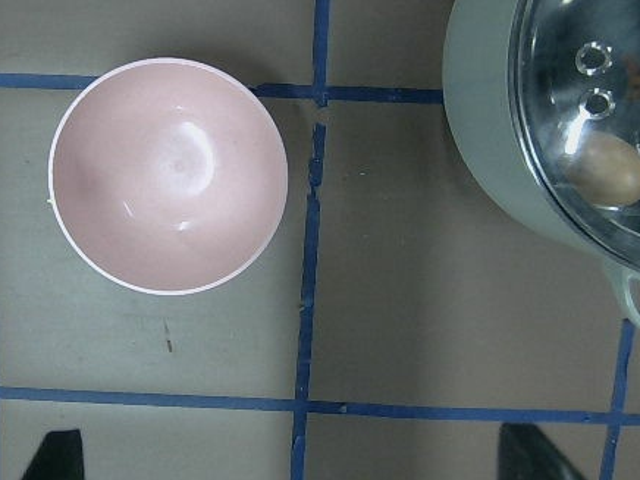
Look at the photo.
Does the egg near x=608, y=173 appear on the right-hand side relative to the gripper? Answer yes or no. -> yes
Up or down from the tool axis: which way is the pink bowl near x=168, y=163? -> up
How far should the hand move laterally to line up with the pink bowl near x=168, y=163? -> left: 5.9 cm
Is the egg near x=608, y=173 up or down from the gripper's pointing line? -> up
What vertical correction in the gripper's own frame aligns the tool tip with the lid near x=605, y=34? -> up: 13.4 cm
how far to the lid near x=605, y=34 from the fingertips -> around 38.1 cm
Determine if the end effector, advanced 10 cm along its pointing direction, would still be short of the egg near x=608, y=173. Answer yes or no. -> yes
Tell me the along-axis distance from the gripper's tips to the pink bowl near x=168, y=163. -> around 32.7 cm
